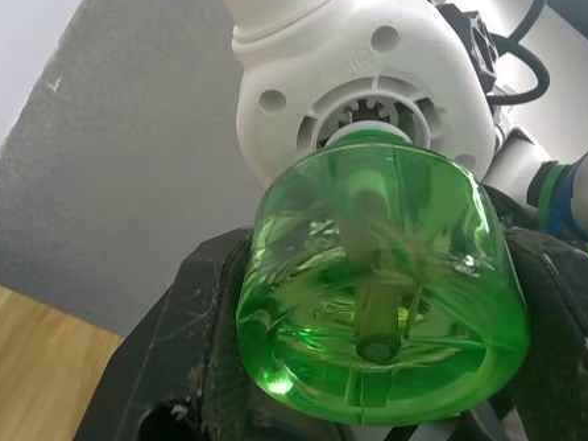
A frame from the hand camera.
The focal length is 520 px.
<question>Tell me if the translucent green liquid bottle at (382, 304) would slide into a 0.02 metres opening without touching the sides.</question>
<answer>No.</answer>
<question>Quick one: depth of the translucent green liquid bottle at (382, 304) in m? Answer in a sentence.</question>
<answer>The estimated depth of the translucent green liquid bottle at (382, 304) from the camera is 0.073 metres.</answer>
